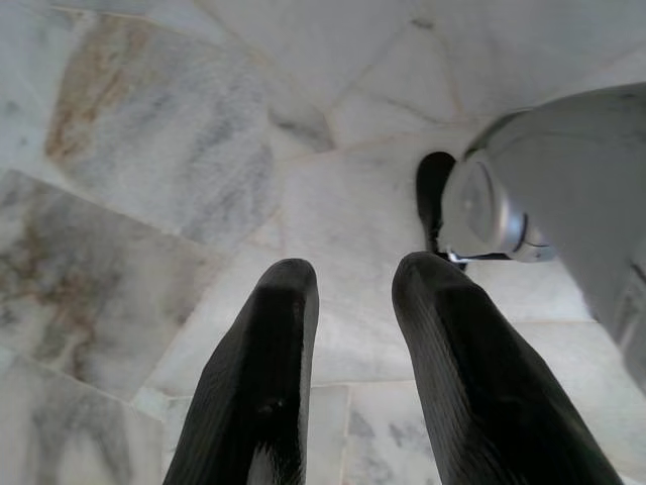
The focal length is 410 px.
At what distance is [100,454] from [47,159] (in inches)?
22.31

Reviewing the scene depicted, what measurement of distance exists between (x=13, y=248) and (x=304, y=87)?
620mm

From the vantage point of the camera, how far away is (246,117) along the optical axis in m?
0.678

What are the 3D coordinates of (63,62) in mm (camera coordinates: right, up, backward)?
(-467, 318, -720)

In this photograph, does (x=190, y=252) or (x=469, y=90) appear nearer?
(x=469, y=90)

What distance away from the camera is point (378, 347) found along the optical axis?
0.684m

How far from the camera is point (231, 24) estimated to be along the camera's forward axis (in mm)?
669

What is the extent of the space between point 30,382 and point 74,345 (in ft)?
0.434

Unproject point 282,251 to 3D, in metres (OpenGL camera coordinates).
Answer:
(-0.075, -0.015, -0.692)

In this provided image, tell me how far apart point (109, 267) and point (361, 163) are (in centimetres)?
48.9

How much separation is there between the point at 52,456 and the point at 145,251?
0.471 meters

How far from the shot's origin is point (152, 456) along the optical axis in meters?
0.768

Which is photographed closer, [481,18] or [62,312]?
[481,18]

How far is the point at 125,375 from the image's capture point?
0.758 metres

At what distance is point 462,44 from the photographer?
0.625 meters

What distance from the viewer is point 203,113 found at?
2.259ft

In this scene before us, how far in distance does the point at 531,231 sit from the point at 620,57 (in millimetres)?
528

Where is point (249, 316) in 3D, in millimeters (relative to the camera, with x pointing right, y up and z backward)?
(-13, -13, -70)

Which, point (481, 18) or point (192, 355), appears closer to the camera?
point (481, 18)

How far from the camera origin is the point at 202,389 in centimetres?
6.2

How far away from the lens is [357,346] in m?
0.688
